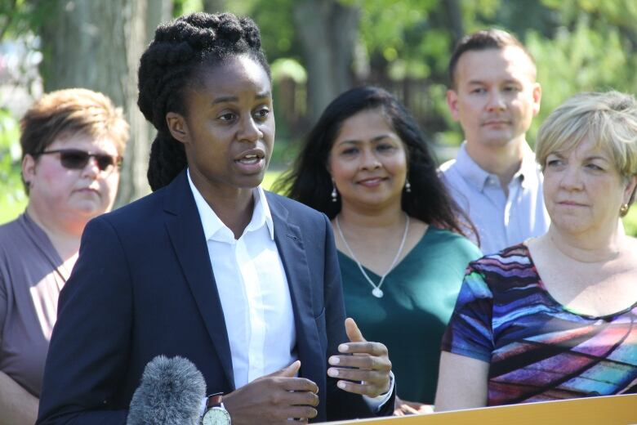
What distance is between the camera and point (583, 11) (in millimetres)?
24047

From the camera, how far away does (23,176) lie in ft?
25.2

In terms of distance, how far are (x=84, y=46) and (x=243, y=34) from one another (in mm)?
5439

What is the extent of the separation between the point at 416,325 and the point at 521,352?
1496 mm

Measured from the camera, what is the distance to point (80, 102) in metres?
7.66

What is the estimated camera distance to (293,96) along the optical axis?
5572cm

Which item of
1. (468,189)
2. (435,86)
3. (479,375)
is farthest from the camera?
(435,86)

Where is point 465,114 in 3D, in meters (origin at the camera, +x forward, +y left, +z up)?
(10.14, -0.82, 0.55)

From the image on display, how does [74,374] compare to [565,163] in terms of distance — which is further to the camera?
[565,163]

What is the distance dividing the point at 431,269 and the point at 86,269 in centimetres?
369

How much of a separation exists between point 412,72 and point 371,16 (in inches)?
602

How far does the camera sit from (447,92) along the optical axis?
36.0 ft

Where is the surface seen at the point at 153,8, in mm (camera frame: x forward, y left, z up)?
(12812, 1160, 1436)

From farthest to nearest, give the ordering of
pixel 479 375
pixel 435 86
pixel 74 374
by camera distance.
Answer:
pixel 435 86 → pixel 479 375 → pixel 74 374

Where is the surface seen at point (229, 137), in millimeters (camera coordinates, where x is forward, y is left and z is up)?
(4895, 241, 201)

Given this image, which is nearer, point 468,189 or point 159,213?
point 159,213

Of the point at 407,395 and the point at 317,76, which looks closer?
the point at 407,395

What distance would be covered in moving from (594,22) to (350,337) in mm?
18978

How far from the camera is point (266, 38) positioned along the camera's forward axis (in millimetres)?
63750

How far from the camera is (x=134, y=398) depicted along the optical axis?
458 cm

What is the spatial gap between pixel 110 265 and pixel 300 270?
0.70 meters

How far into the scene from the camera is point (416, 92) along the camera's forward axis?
172 ft

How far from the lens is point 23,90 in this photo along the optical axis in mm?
12062
